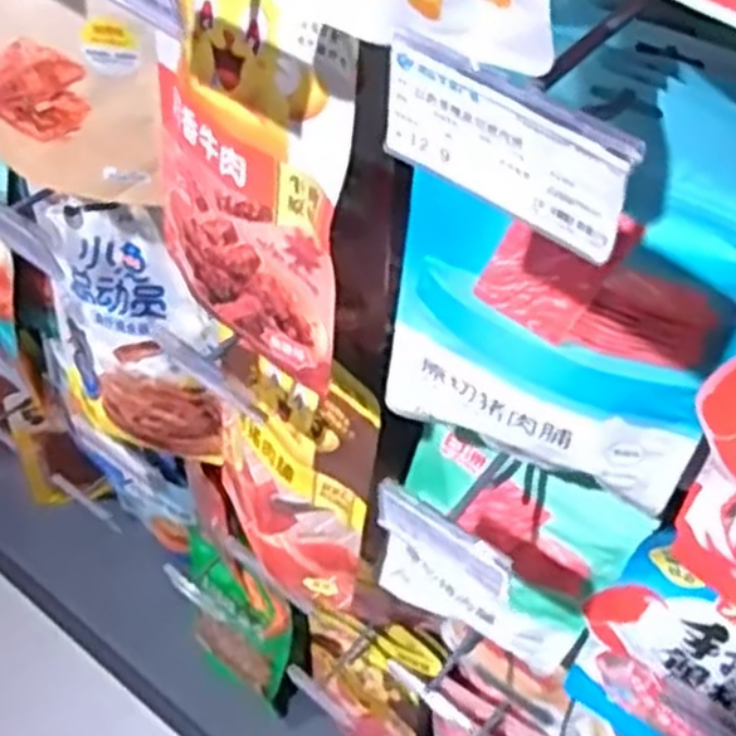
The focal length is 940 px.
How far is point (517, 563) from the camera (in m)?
0.663
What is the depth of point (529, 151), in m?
0.274
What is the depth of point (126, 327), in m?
0.762
